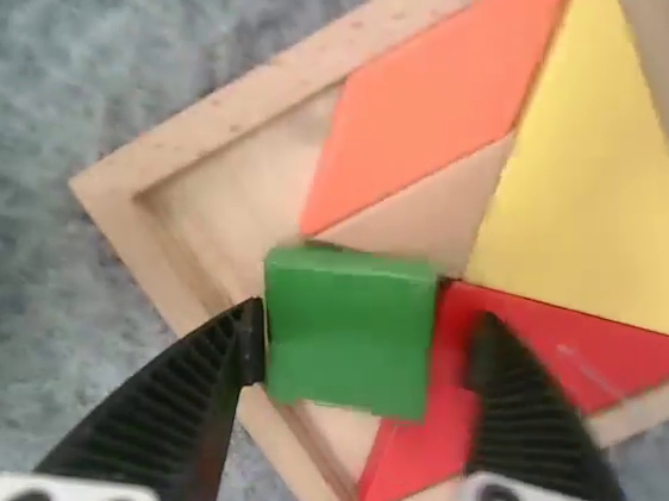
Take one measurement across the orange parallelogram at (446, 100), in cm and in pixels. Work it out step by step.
Actual size ≈ 2.6 cm
Edge pixels: (412, 38), (474, 150)
Size in pixels = √((474 - 412)² + (150 - 38)²) = 128 px
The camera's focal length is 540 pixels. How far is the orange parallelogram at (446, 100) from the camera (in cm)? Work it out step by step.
Distance = focal length × actual size / size in pixels = 540 × 2.6 / 128 = 11.0 cm
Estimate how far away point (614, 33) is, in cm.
10.5
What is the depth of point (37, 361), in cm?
13.5
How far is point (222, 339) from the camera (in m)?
0.107
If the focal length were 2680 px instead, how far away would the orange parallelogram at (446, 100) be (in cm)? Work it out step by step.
Distance = focal length × actual size / size in pixels = 2680 × 2.6 / 128 = 54.4 cm
